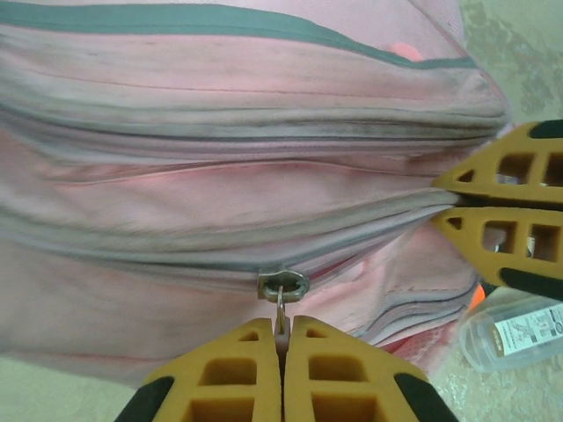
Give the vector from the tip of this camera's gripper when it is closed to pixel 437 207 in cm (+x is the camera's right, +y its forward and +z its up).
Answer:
(6.0, 3.5, 3.5)

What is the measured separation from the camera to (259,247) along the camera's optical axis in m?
0.107

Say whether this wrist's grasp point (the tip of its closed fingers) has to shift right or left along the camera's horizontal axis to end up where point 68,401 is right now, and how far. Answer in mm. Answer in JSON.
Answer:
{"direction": "left", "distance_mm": 122}

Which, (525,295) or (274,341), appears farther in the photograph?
(525,295)

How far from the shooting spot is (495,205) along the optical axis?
120mm

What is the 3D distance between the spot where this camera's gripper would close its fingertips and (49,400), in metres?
0.181

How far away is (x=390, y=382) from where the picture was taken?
60 mm

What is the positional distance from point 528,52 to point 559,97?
2.46 inches

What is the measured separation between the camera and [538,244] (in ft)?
0.360

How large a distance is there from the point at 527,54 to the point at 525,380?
34.9 cm

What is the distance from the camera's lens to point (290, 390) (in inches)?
2.34

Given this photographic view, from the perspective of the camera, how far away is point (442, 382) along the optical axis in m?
0.261

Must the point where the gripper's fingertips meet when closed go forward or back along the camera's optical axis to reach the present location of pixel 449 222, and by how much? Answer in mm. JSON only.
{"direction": "forward", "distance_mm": 34}

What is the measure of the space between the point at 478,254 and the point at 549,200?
2.7 cm

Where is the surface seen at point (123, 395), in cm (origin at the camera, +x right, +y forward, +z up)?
(-9.3, 20.4, -11.2)

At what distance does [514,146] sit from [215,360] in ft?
0.377

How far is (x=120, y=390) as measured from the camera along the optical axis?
0.204 m

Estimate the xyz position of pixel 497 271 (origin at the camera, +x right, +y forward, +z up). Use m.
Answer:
(0.072, 0.111, -0.020)

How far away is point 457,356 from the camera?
27.0 cm

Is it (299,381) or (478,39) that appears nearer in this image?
(299,381)

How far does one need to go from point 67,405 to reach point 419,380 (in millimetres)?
215

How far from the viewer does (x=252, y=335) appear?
82mm

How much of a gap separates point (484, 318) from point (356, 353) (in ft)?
0.826

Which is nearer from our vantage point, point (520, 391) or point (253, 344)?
point (253, 344)

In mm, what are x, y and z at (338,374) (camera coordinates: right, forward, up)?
(13, 73, -36)

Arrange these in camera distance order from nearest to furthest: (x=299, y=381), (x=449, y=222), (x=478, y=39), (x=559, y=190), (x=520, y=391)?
(x=299, y=381) < (x=559, y=190) < (x=449, y=222) < (x=520, y=391) < (x=478, y=39)

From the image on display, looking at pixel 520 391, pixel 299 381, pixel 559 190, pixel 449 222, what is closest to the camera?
pixel 299 381
